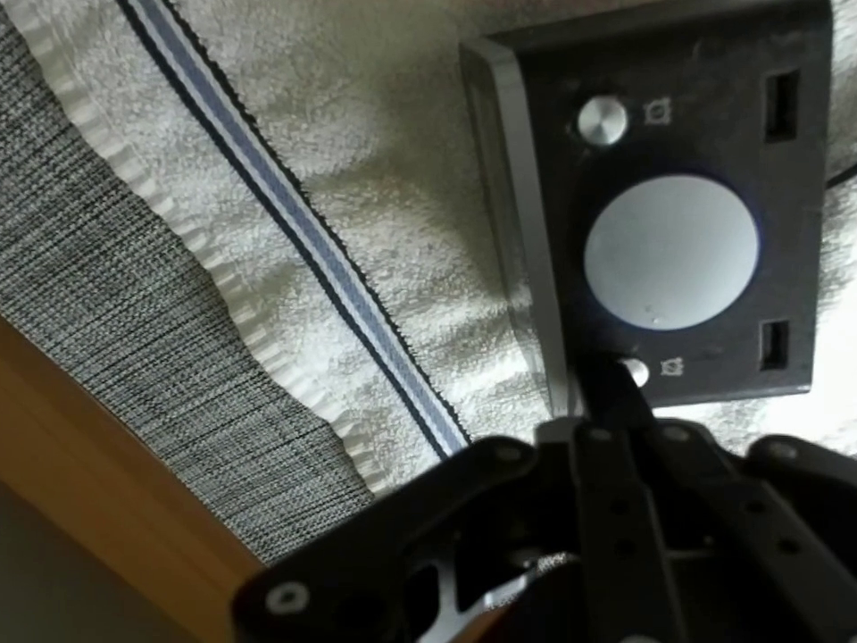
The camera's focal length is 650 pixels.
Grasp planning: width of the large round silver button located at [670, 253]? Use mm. Approximately 38 mm
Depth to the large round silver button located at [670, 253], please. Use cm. Approximately 14.9 cm
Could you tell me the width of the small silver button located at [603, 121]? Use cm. Approximately 1.1 cm
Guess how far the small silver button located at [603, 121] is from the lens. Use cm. Approximately 13.8 cm
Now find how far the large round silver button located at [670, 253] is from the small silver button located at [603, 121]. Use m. Approximately 0.033 m
